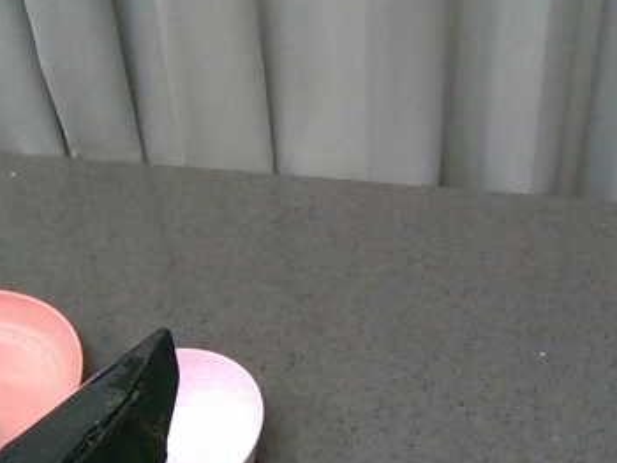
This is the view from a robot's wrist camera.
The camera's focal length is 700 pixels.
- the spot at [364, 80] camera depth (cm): 66
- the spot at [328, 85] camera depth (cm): 68
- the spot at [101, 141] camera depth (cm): 77
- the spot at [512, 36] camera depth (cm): 61
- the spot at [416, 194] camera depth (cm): 69
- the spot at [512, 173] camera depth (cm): 69
